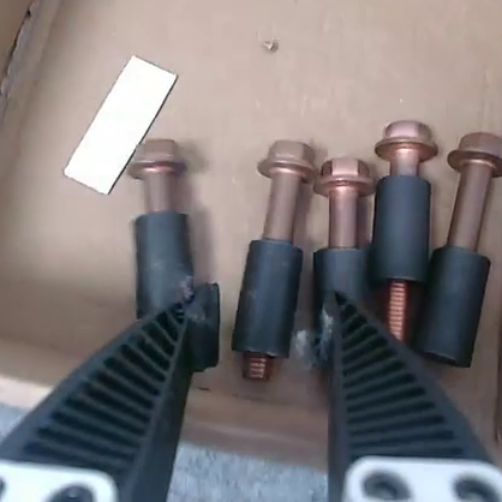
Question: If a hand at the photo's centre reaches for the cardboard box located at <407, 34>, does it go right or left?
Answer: right

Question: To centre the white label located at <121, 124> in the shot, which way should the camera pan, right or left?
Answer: left

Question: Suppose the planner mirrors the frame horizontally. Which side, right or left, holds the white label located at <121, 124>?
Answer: right

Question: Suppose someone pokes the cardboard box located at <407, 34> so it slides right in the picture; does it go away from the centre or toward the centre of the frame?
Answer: away from the centre

